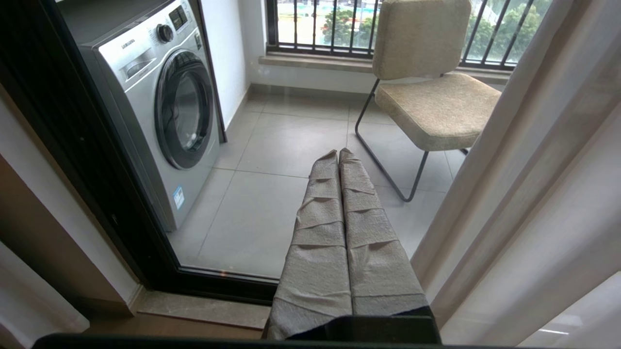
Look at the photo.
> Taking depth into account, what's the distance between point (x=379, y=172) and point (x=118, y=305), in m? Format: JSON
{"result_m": 1.30}
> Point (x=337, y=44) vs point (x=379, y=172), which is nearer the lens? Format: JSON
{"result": "point (x=379, y=172)"}
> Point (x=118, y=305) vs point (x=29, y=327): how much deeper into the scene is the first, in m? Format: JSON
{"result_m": 0.17}
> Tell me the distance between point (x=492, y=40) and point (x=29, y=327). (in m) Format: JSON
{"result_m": 2.50}
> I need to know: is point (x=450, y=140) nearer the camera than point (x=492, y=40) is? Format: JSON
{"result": true}
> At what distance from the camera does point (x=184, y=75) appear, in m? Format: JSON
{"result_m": 1.18}
